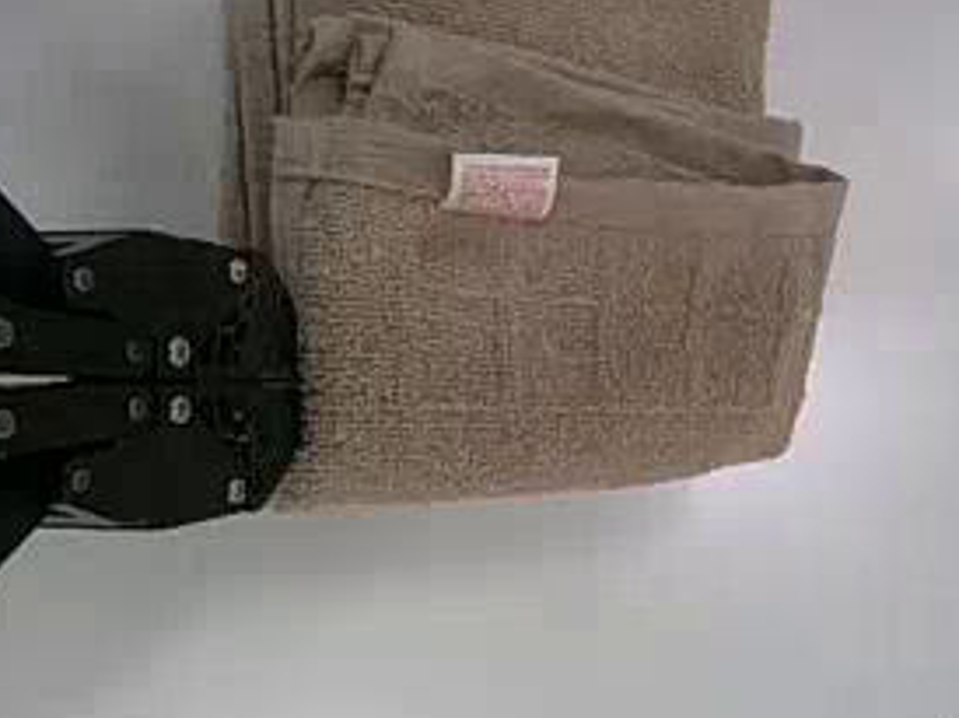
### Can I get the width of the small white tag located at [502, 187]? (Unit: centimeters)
It's about 1.4 centimeters across.

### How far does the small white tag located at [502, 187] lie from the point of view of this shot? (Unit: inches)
Maybe 7.4 inches.

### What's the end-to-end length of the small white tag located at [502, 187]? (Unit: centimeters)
Around 2.6 centimeters long.

